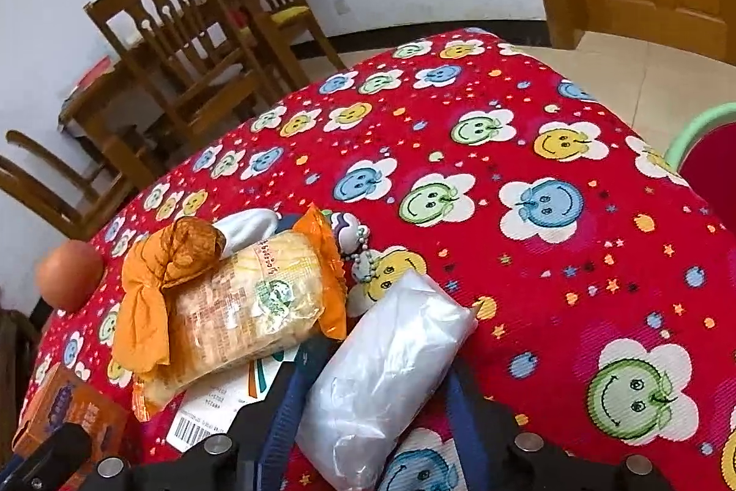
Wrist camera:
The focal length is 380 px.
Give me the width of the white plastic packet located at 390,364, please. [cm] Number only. 3.0
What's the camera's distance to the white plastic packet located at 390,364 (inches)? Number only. 4.1
